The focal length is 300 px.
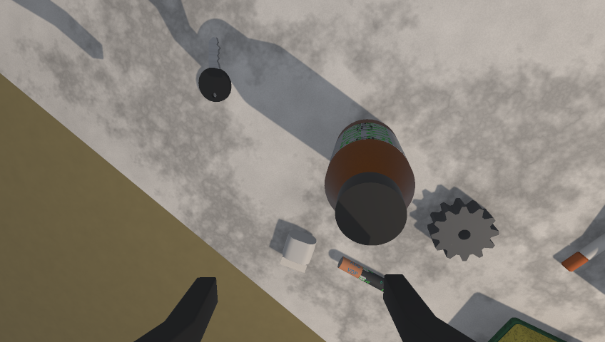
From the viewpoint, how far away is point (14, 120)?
3.963ft

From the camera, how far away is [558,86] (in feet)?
0.62

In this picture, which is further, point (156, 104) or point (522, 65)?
point (156, 104)

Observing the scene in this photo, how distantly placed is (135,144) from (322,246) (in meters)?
0.18

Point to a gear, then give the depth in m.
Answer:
(459, 221), 0.215 m

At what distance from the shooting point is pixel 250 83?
0.23m

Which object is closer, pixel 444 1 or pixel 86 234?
pixel 444 1

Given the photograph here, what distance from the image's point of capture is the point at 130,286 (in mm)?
1402

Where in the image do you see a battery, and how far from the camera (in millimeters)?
(361,273), 251 millimeters

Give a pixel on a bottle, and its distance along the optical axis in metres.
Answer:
(369, 183), 0.123 metres

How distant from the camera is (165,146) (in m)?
0.26

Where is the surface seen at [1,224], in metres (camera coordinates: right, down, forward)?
(-1.428, 0.255, 1.424)

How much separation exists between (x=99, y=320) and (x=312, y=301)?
1743 mm

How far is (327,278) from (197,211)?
0.13 m

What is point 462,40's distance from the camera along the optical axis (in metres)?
0.19

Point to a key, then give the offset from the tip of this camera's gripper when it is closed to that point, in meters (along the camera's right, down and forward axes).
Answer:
(215, 76), offset (-0.064, -0.118, 0.103)

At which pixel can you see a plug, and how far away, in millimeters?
[298,250], 248 millimeters

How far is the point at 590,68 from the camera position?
18.4 cm

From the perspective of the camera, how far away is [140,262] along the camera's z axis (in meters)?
1.34

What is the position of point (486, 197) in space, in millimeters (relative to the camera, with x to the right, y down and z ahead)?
(136, 20, 221)

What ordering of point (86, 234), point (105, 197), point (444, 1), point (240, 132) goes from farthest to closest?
point (86, 234) → point (105, 197) → point (240, 132) → point (444, 1)

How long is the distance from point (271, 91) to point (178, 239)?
119.7cm
